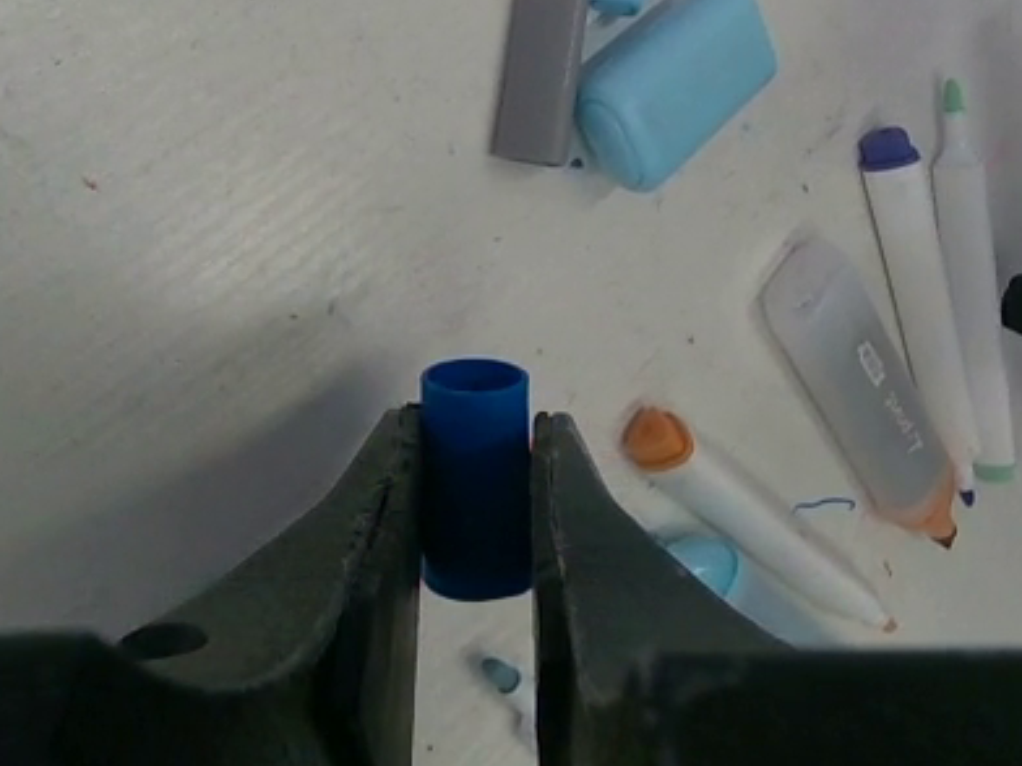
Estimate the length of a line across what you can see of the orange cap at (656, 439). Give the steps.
Real size ≈ 1.3 cm
Endpoints: (634, 417), (680, 463)
Apparent size = √((680 − 634)² + (463 − 417)²) = 65 px
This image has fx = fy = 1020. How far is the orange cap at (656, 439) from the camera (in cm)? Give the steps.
Depth = focal length × real size / apparent size = 1020 × 1.3 / 65 = 20.4 cm
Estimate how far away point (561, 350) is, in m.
0.191
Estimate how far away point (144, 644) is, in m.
0.069
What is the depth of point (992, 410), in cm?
26.8
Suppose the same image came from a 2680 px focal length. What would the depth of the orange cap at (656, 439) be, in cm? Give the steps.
Depth = focal length × real size / apparent size = 2680 × 1.3 / 65 = 53.6 cm
